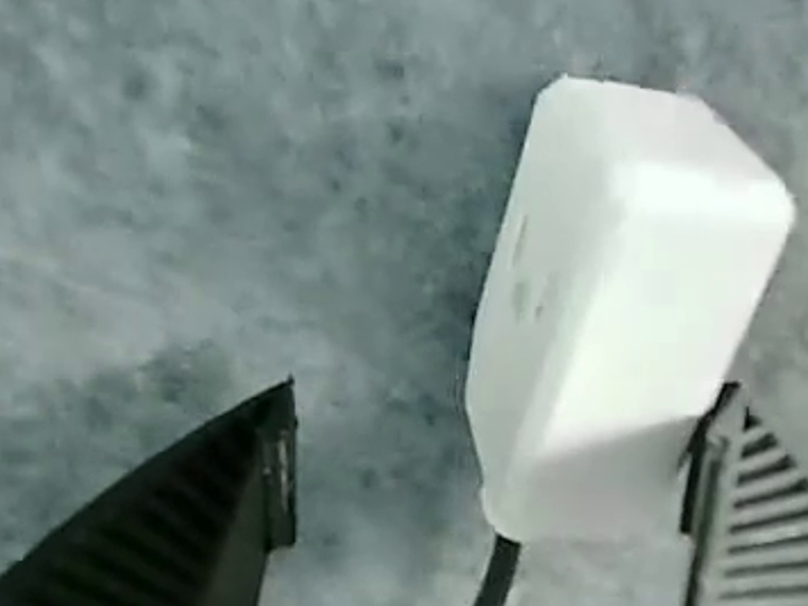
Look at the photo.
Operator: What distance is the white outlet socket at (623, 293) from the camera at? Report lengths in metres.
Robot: 0.102m
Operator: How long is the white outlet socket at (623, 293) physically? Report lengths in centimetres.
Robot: 5.3cm
